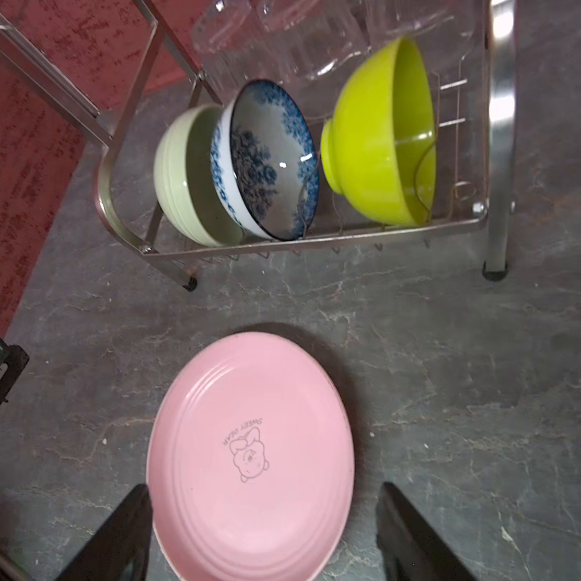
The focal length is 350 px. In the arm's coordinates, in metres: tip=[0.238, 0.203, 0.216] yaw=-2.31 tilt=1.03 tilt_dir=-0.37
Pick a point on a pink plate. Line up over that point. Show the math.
Pink plate: at (252, 458)
Spot straight below the gripper: (402, 495)
Gap right in the image ~ -0.123 m
Gap up in the image ~ 0.029 m
Image right, in the arm's axes = (cos(yaw), sin(yaw)) = (cos(-2.31), sin(-2.31)) = (-0.674, -0.739)
Image up, in the arm's axes = (-sin(yaw), cos(yaw)) = (0.739, -0.674)
Move = gap right * image right + gap up * image up = -0.123 * (-0.674, -0.739) + 0.029 * (0.739, -0.674) = (0.104, 0.071) m
Goal = tip + move = (0.238, 0.203) + (0.104, 0.071) = (0.342, 0.274) m
Length of the move = sqrt(0.104**2 + 0.071**2) = 0.126 m
Lined up to begin with (within 0.02 m)? 0.126 >= 0.02, so no
